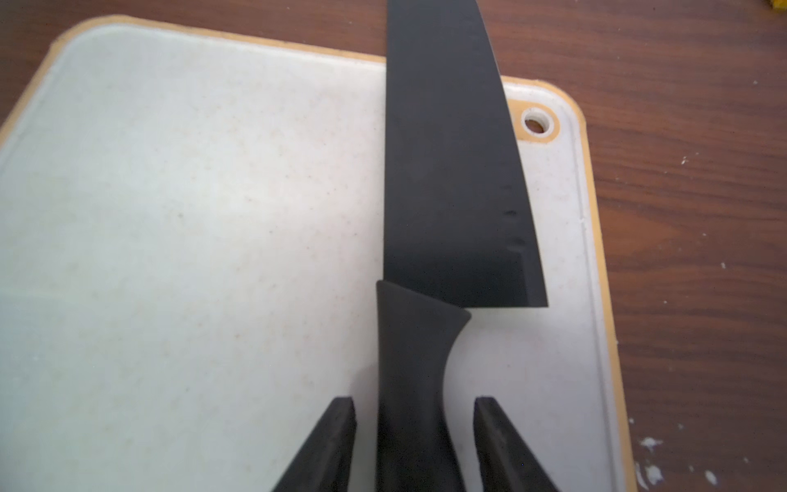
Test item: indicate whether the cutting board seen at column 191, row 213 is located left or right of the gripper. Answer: To grasp the cutting board seen at column 191, row 213, the jaws have to slide left.
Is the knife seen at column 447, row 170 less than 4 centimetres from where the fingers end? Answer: no
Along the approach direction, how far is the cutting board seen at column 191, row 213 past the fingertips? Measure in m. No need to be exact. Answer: The axial distance from the jaws to the cutting board seen at column 191, row 213 is 0.05 metres.
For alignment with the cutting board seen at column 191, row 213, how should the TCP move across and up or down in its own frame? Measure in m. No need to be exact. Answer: The sideways and vertical offset from the gripper's axis to the cutting board seen at column 191, row 213 is 0.09 metres to the left and 0.05 metres up.
